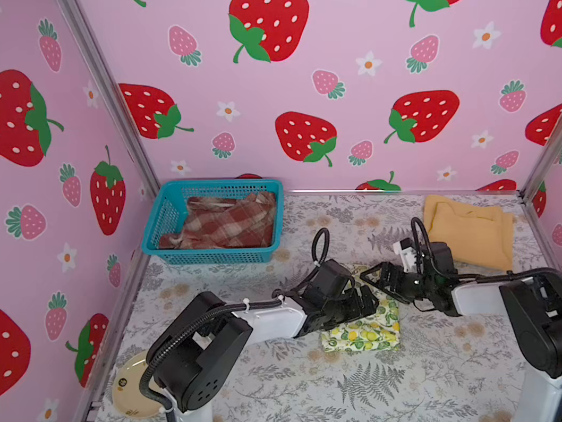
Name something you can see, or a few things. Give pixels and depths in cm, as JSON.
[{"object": "teal plastic basket", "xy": [170, 206], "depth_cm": 113.4}, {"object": "red plaid skirt", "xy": [243, 222], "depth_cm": 110.7}]
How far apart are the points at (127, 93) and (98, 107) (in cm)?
8.4
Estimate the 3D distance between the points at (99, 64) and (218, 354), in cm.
80.0
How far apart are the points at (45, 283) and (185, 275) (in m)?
0.334
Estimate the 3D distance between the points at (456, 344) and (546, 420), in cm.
32.4
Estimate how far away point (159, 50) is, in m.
0.930
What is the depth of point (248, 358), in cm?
90.1
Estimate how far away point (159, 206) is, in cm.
107.4
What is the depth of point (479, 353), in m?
0.910
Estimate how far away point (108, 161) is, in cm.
100.1
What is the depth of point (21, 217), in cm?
70.8
